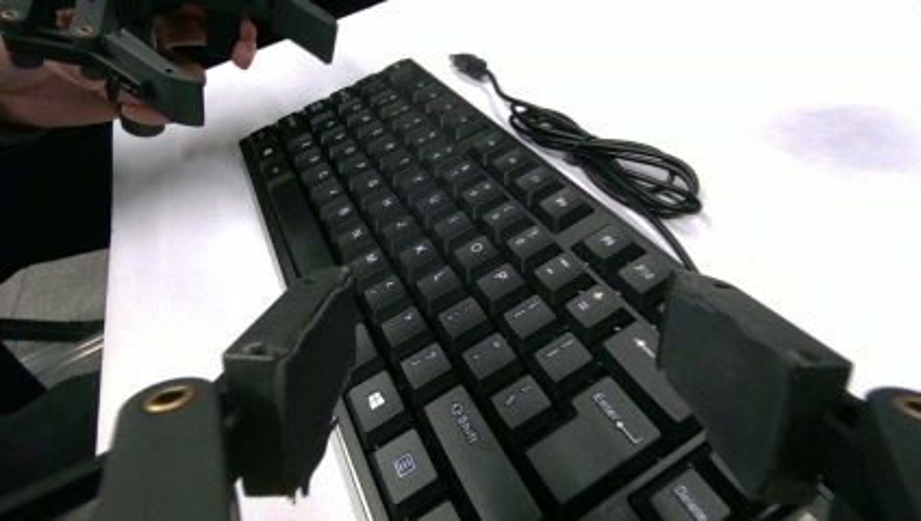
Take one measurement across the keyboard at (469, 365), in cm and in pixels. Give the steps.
Physical span ≈ 12.6 cm
Edges: (346, 443), (659, 247)
Apparent span = √((659 - 346)² + (443 - 247)²) = 369 px
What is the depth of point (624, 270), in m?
0.163
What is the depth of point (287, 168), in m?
0.262
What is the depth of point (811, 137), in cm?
21.8
